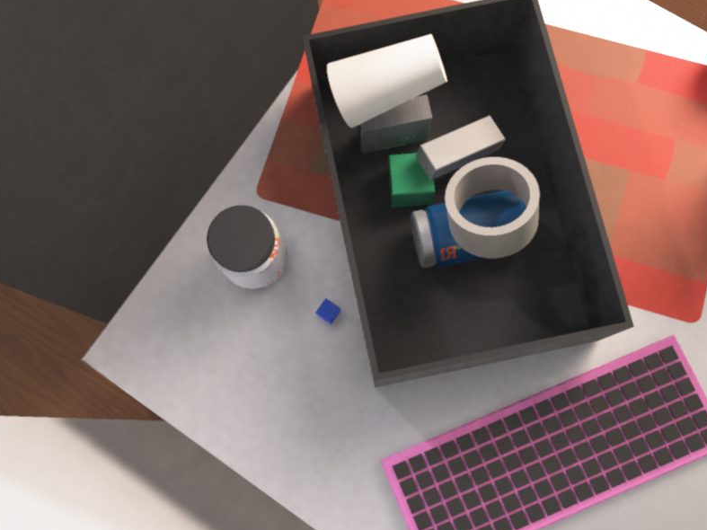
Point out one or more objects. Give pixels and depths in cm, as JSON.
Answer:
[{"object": "keyboard", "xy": [557, 449], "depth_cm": 78.4}, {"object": "cup", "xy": [384, 78], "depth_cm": 73.5}, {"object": "block", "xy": [409, 181], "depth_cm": 82.0}]

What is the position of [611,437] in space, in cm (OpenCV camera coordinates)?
(28.0, 18.8, 78.5)

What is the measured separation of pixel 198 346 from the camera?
0.84 metres

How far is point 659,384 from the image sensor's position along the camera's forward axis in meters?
0.80

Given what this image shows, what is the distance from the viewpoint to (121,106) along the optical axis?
3.543 feet

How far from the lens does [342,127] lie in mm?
889

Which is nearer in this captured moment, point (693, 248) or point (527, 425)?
point (527, 425)

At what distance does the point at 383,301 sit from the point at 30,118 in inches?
19.85

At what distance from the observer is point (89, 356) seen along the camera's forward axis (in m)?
0.84

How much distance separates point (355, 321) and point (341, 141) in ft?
0.73

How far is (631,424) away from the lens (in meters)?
0.79

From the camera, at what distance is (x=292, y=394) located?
82.3 cm

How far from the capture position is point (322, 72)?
86.3 centimetres

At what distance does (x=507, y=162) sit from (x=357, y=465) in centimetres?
36.8

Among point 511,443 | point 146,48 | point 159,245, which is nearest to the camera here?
point 511,443

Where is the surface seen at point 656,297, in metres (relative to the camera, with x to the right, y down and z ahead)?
(0.349, 0.038, 0.833)

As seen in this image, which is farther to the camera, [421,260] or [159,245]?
[159,245]

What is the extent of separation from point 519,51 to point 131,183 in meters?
0.70
